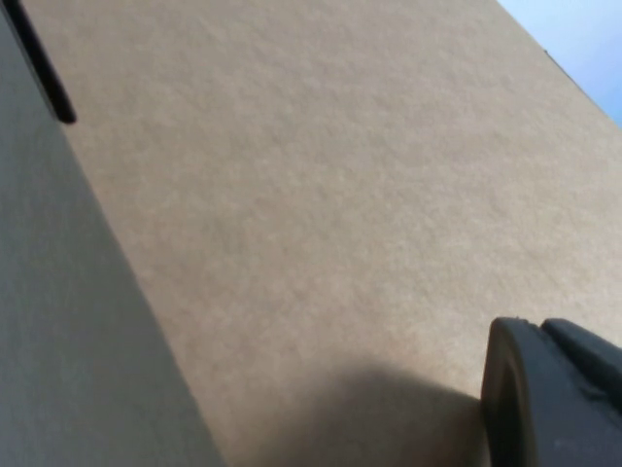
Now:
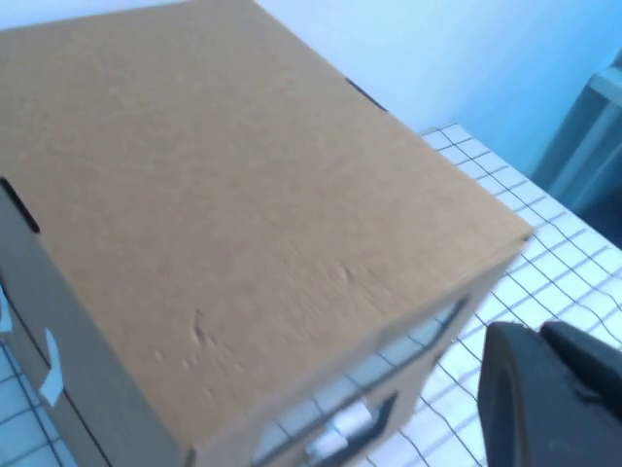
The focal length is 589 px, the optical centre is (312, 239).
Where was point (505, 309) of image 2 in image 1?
hidden
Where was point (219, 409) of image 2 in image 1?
out of view
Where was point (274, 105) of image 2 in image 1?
[466, 45]
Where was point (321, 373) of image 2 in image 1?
out of view
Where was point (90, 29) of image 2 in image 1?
out of view
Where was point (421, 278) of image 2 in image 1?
out of view
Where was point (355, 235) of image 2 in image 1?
out of view
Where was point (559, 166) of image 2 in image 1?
hidden
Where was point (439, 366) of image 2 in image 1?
out of view
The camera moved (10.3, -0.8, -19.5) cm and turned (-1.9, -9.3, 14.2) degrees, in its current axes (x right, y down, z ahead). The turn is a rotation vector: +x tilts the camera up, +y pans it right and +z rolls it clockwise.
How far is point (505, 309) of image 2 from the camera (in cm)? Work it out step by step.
In image 1: hidden, so can't triangulate
Depth: about 72.9 cm
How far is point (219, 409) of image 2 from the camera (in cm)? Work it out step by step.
In image 1: out of view, so can't triangulate
Depth: about 26.2 cm
